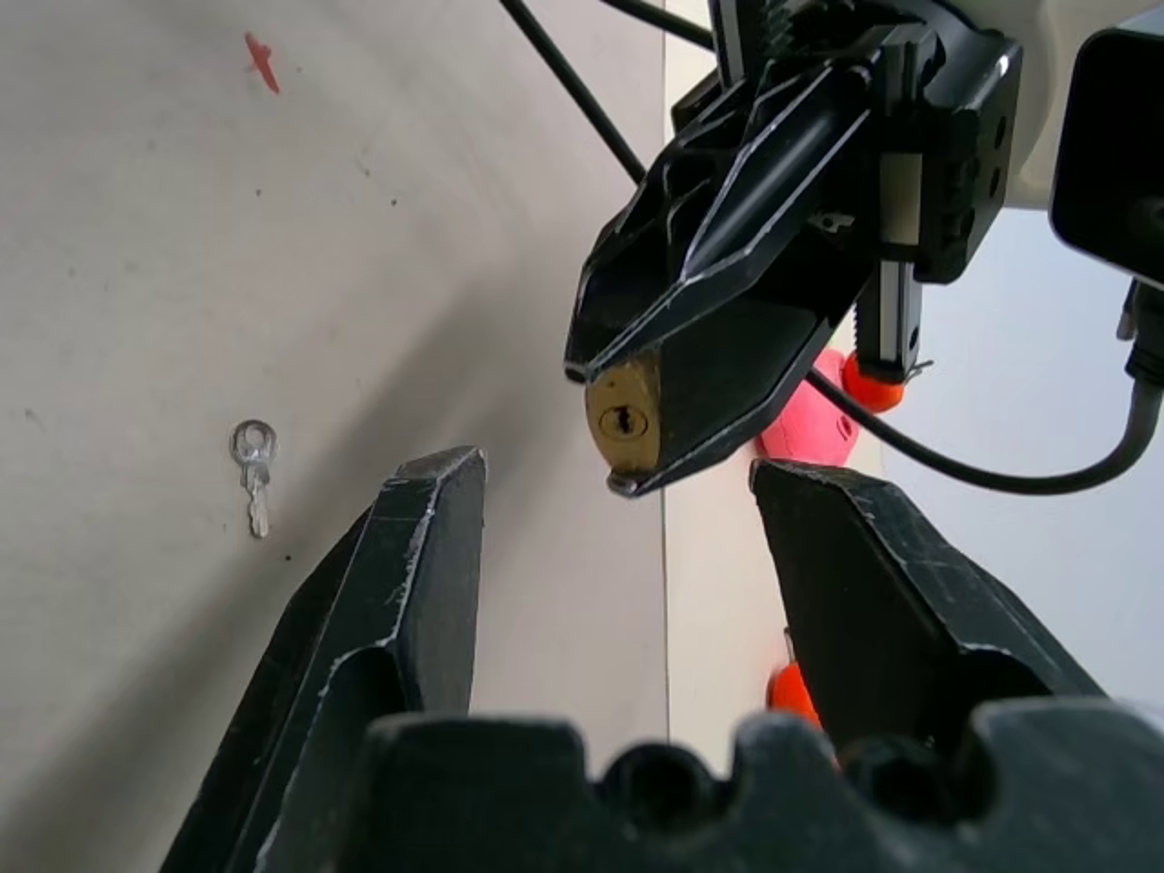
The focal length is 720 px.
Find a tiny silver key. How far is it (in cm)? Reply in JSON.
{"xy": [255, 473], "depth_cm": 14.8}
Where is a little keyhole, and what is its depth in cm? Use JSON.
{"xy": [624, 422], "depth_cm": 10.9}
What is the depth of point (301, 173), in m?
0.178
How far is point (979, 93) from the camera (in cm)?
11.4
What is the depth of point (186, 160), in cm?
14.7
